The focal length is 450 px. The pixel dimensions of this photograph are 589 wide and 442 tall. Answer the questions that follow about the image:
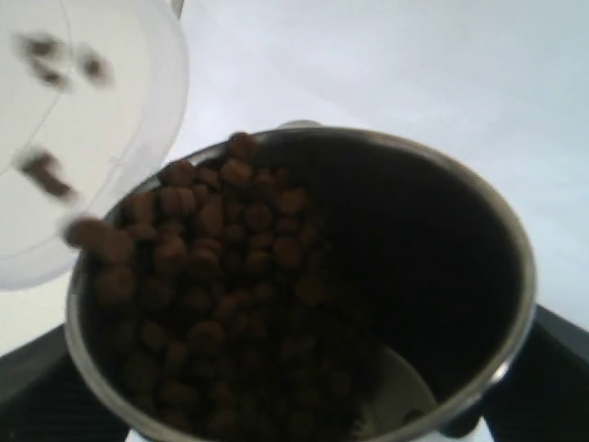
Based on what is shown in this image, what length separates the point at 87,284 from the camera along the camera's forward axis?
0.084 m

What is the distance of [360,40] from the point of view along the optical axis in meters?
0.338

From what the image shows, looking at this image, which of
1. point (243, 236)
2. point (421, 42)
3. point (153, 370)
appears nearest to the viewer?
point (153, 370)

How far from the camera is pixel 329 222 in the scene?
0.399ft

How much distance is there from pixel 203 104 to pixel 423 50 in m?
0.185

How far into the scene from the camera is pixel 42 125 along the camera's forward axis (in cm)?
30.1

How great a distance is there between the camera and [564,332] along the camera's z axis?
0.249 ft

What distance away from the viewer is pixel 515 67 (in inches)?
11.90

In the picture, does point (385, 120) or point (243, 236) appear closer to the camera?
point (243, 236)

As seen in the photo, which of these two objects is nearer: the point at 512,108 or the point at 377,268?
the point at 377,268

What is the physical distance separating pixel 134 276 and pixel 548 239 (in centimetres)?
29.8

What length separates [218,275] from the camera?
0.327ft

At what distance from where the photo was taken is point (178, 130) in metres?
0.408

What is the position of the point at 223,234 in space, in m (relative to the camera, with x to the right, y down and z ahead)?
(-0.017, 0.007, 0.108)

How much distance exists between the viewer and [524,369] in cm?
8.1

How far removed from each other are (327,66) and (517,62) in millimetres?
132

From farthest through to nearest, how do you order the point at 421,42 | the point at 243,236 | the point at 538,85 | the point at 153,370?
1. the point at 421,42
2. the point at 538,85
3. the point at 243,236
4. the point at 153,370

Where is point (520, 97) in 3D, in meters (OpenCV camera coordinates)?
(0.150, -0.071, 0.304)

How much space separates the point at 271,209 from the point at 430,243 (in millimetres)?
39

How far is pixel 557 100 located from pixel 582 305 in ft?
0.447

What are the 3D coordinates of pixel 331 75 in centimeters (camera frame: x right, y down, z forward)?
(2.9, -9.8, 35.0)
